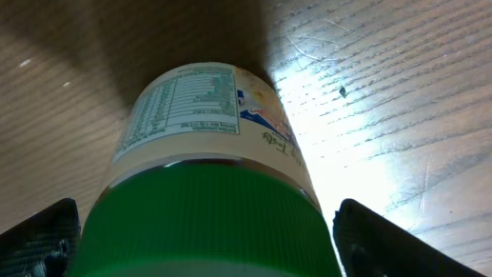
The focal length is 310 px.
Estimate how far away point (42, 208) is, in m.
0.168
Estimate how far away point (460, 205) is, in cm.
16.2
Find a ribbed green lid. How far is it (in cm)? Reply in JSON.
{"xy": [196, 219], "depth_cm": 5.7}
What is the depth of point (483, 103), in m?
0.130
